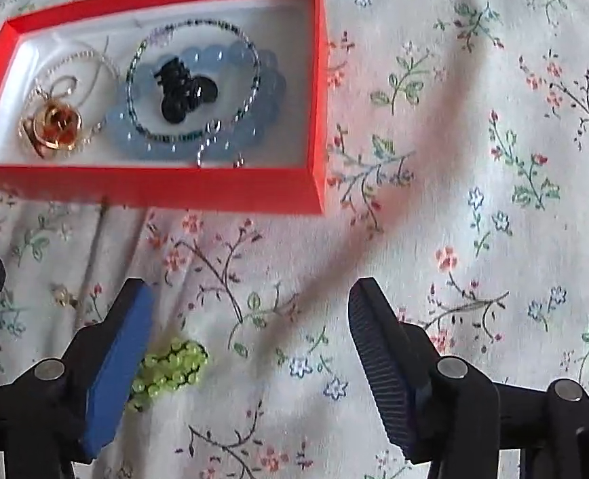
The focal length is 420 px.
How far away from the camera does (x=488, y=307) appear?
0.587 ft

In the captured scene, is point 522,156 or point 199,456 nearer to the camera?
point 199,456

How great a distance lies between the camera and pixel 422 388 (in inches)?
3.08

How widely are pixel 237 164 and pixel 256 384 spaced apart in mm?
96

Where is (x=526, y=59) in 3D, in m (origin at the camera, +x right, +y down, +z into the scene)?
(0.139, -0.098, 0.200)

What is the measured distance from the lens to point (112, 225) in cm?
20.4

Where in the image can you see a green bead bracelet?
(167, 371)

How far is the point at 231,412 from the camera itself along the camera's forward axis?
175mm

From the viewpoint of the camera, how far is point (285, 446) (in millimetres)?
169

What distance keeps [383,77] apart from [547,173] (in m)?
0.103

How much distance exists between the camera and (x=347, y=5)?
8.46 inches

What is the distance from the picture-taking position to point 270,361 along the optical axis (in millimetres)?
179

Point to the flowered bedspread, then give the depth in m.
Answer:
(503, 102), 0.194 m

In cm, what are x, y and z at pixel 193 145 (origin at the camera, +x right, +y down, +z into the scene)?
(-4.0, -3.7, 15.9)

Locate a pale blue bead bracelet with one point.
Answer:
[269, 96]

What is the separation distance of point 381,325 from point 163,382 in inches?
4.79

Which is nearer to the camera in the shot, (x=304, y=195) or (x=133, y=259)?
(x=304, y=195)

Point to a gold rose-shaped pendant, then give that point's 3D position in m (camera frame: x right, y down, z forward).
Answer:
[53, 129], at (-0.114, -0.050, 0.170)

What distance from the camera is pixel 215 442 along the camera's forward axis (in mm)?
171

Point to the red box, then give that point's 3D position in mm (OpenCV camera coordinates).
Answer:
(144,191), at (-66, -20, 175)

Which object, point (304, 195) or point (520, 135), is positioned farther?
point (520, 135)

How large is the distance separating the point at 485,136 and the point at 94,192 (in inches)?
7.70
